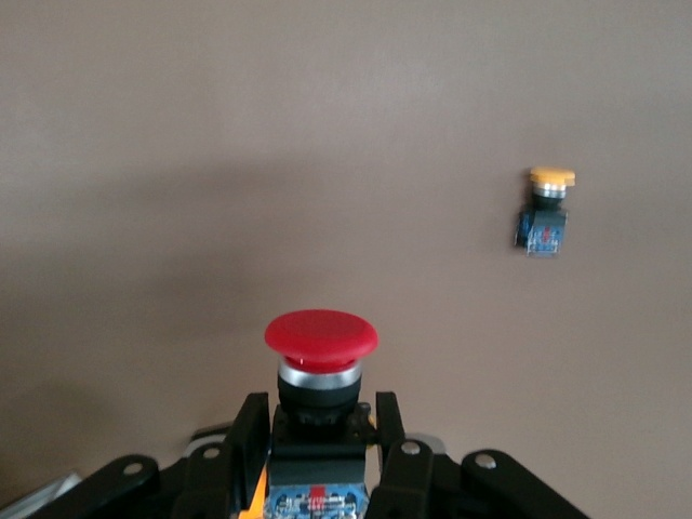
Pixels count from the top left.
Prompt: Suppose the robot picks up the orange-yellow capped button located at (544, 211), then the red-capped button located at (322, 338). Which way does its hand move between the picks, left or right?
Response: left

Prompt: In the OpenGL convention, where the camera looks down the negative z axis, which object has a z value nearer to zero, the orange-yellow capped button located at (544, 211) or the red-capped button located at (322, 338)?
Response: the red-capped button

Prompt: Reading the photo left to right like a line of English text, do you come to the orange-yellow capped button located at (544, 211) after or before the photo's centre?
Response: after

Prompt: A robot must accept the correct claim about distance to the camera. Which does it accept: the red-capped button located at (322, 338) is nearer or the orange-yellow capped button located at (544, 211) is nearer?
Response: the red-capped button is nearer

